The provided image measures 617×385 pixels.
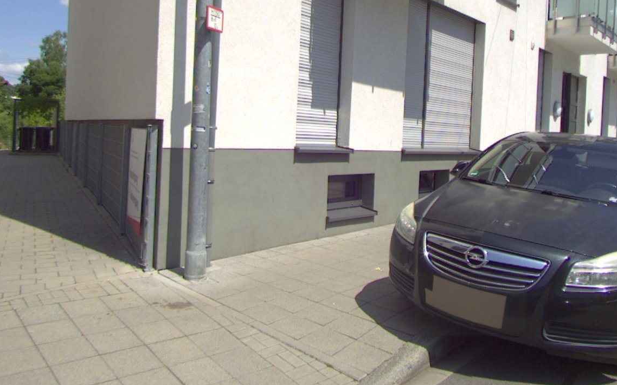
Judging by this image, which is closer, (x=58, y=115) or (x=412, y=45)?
(x=412, y=45)

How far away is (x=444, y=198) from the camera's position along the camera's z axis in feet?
14.0

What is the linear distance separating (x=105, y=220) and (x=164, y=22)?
349 centimetres

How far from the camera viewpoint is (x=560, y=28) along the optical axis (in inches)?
502

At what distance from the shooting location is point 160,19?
183 inches

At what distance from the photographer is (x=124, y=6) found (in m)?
6.59

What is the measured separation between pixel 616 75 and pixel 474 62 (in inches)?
432

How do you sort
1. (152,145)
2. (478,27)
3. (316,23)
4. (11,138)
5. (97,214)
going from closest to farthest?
(152,145), (316,23), (97,214), (478,27), (11,138)

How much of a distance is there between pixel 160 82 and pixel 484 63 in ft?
24.2

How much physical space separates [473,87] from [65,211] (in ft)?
24.9

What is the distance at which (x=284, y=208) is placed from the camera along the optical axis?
20.7ft

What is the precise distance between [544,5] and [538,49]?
1.09 m

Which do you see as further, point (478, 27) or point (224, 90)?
point (478, 27)

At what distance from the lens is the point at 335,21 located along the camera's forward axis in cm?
700

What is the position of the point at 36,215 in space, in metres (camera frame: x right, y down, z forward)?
(-3.88, 0.32, 7.54)

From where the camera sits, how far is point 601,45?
1420 cm

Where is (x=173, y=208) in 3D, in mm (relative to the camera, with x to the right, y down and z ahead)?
(-1273, 146, 5049)

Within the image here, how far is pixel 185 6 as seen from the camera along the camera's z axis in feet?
16.1

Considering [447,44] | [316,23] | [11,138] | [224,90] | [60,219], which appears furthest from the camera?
[11,138]

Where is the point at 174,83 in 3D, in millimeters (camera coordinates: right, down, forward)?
(-1258, -986, 4933)

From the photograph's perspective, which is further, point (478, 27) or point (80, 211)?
point (478, 27)

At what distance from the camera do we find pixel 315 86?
6818mm

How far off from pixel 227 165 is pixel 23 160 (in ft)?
49.1
